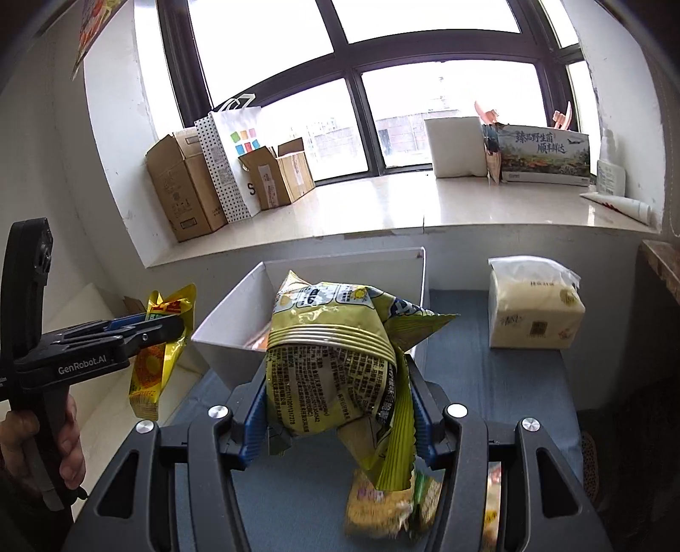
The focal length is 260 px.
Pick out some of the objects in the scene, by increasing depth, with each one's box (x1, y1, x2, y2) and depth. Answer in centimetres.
1. packaged bread snack: [266, 272, 455, 491], 8.7 cm
2. white open box: [192, 248, 429, 390], 36.8 cm
3. white paper bag: [424, 116, 487, 178], 57.7 cm
4. brown cardboard box: [146, 127, 227, 242], 68.5 cm
5. white paper bag: [196, 94, 262, 223], 68.5 cm
6. brown cardboard box: [239, 138, 315, 210], 76.5 cm

